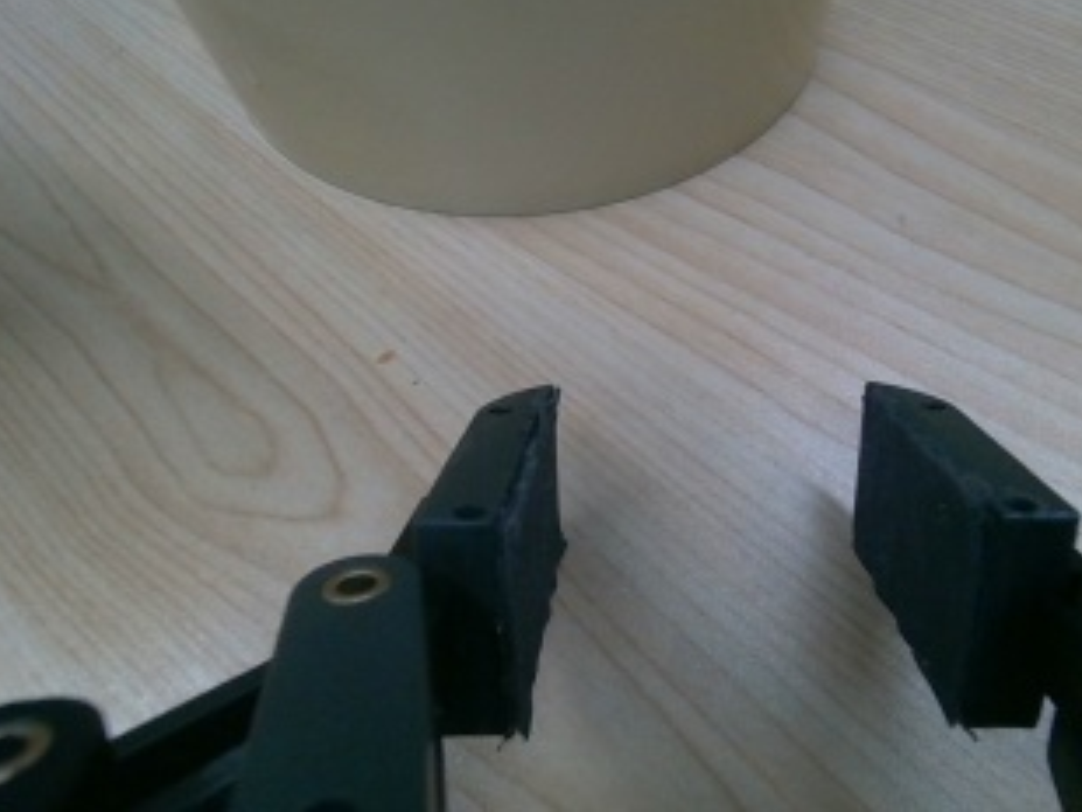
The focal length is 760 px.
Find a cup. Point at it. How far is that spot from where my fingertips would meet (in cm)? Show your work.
Where the fingertips would meet: at (706, 435), depth ≈ 11.2 cm
Cup: at (470, 92), depth ≈ 11.9 cm
Ahead = object depth − fingertip depth = 11.9 − 11.2 = 0.7 cm
Right of the fingertips ≈ -3.6 cm
Down from the fingertips ≈ -5.3 cm
Total distance = √(ahead² + right² + down²) = √(0.7² + (-3.6)² + (-5.3)²) = 6.4 cm
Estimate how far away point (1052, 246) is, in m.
0.139
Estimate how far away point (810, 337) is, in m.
0.128
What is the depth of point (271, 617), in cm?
10.4
